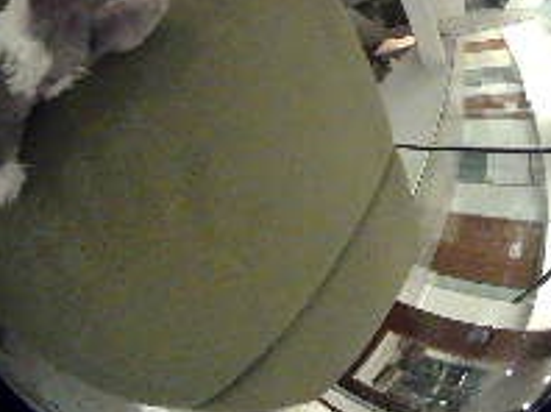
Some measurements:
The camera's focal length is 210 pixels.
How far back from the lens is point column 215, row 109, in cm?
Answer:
17.3 cm
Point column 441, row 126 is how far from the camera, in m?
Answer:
2.390 m
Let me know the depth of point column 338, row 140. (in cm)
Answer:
29.4 cm
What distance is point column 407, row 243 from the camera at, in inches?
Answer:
25.6 in
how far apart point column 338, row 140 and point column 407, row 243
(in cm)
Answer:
54.9 cm
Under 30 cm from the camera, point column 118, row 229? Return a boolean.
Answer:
true
